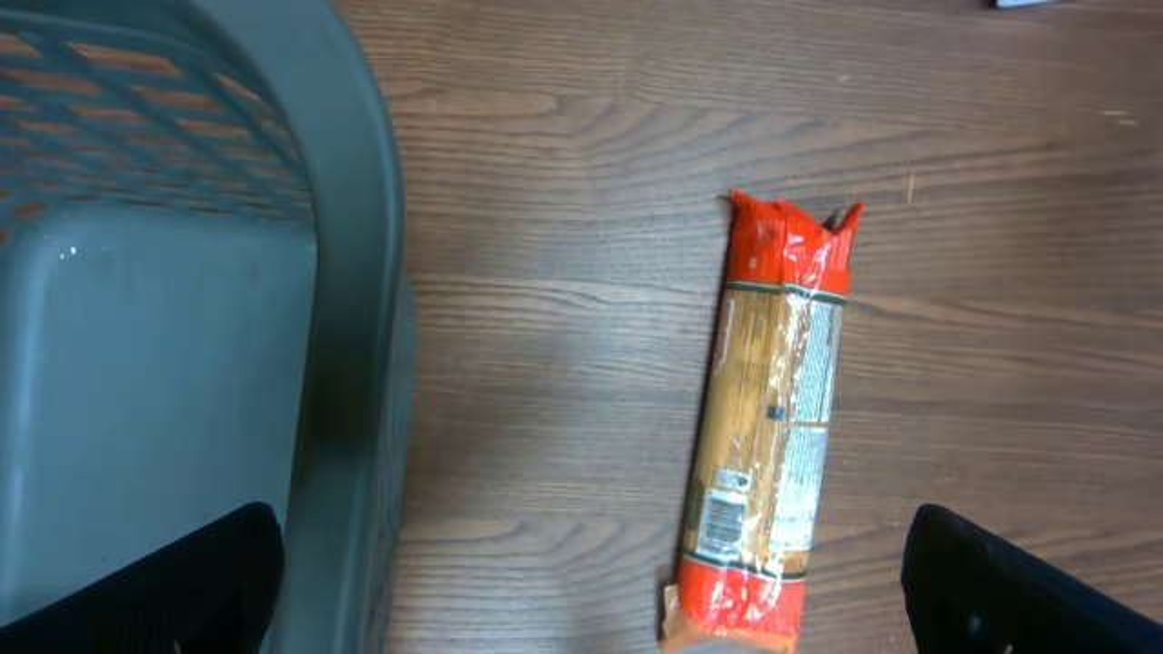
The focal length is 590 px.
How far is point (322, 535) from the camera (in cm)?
13.2
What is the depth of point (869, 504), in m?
0.417
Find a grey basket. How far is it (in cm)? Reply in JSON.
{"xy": [208, 307], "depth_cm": 36.0}
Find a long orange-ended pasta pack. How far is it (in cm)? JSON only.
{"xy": [733, 598], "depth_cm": 37.7}
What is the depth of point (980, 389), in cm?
42.3
